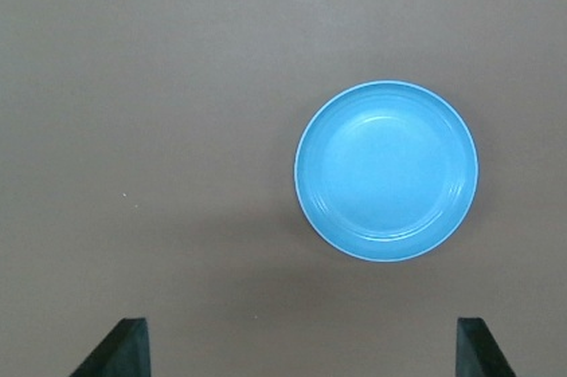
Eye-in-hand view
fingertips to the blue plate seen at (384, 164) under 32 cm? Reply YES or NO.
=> NO
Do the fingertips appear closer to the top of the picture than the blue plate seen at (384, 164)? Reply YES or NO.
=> NO
